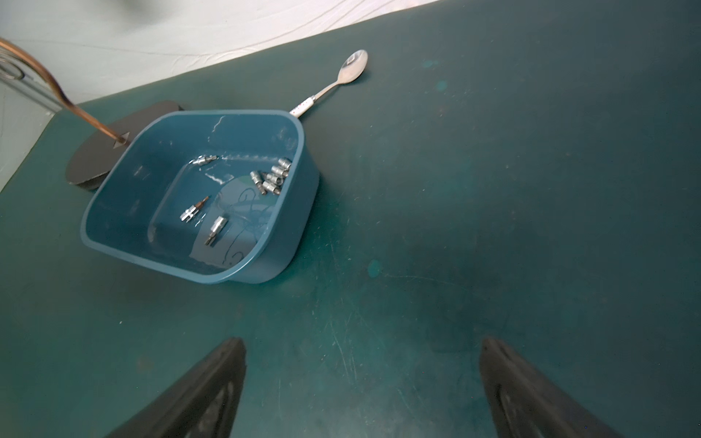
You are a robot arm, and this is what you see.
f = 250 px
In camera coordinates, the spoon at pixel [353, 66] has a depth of 34.2 cm.
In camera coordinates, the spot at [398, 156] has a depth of 27.5 cm.
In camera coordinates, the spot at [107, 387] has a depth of 24.6 cm.
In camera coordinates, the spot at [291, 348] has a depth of 21.9 cm.
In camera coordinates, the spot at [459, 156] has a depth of 25.6 cm.
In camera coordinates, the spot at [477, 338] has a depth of 18.7 cm.
